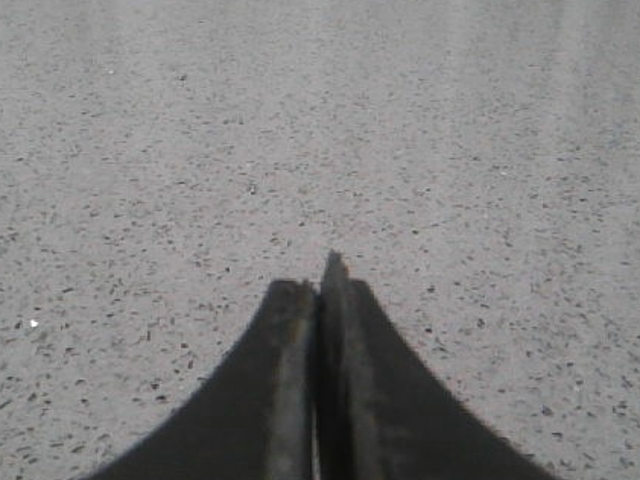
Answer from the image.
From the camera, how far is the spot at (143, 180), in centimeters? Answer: 28.9 centimeters
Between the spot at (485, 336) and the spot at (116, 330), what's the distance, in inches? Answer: 4.2 inches
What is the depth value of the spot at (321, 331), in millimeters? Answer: 116 millimeters
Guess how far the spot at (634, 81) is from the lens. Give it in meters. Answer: 0.404 meters
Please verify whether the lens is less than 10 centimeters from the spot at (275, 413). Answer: yes
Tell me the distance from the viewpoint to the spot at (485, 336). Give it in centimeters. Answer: 22.3 centimeters
